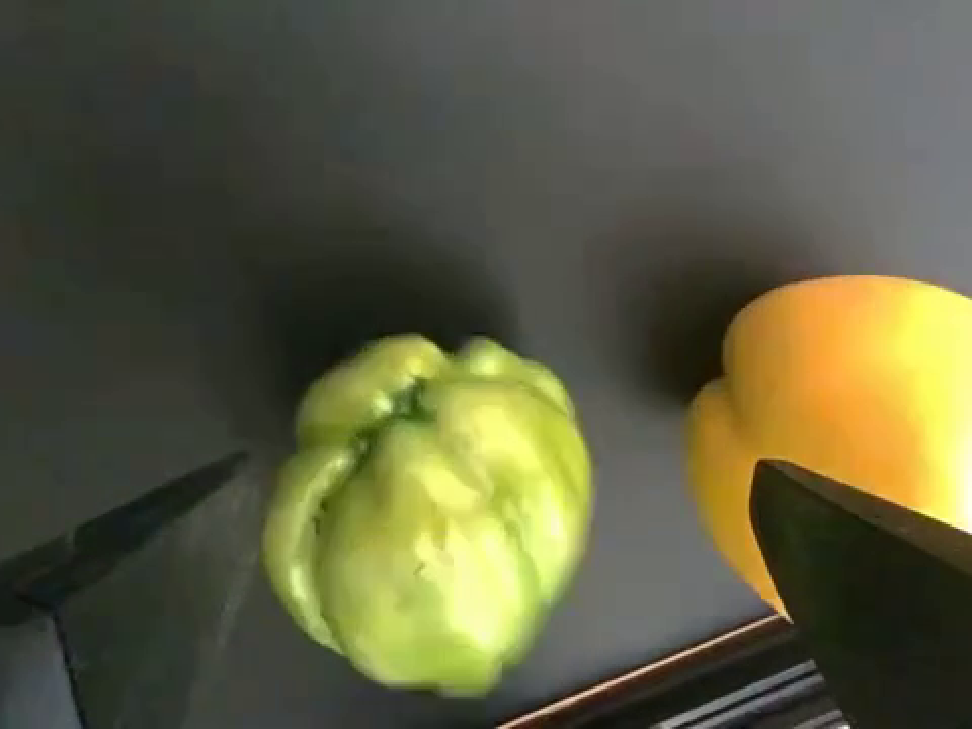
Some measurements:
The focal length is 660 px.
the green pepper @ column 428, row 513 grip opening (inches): 2
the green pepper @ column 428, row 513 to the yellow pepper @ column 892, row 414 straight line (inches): 3
